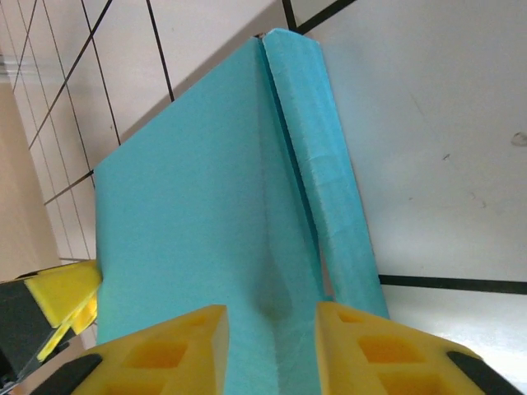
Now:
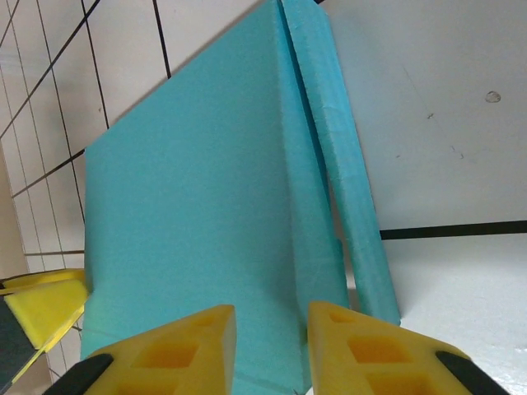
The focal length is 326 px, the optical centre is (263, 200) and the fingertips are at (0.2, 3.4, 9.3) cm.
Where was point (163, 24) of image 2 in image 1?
[162, 43]
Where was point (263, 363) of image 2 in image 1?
out of view
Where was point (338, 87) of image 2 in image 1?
[329, 128]
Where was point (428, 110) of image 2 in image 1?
[443, 150]
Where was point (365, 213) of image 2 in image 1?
[360, 264]
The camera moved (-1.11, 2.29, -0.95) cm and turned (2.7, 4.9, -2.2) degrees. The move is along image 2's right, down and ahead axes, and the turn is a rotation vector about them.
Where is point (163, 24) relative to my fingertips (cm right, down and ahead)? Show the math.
In image 1: (162, 43)
Lens distortion: small
Without the rotation = (162, 43) rotated by (-2.7, -4.9, 2.2) degrees = (139, 53)
Disparity in y = 53 − 24 = 29 px
Pixels from centre = 53 − 200 = -147 px
Depth = (focal length × move down − pixels from centre × move ahead) ÷ disparity = (326 × 2.29 − (-147) × (-0.95)) ÷ 29 = (746.54 − 139.65) ÷ 29 = 606.89 ÷ 29 = 20.9 cm
Right of the camera ≈ -6.5 cm
Down from the camera ≈ -11.5 cm
From the fingertips = (right, down, depth) − fingertips = (-6.5, -11.5, 20.9) − (0.2, 3.4, 9.3) = (-6.7, -14.9, 11.6) cm
If I closed now, would that point be between the fingertips? no
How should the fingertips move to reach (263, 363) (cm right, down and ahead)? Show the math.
In image 1: out of view, so can't triangulate
Estimated depth ≈ 10.0 cm
Right of the camera = (x − centre x) × depth ÷ focal length = (263 − 263) × 10.0 ÷ 326 = 0.0 cm
Down from the camera = (y − centre y) × depth ÷ focal length = (363 − 200) × 10.0 ÷ 326 = 5.0 cm
From the fingertips = (right, down, depth) − fingertips = (0.0, 5.0, 10.0) − (0.2, 3.4, 9.3) = (-0.2, 1.6, 0.7) cm
If I closed now, would that point be between the fingertips? maybe
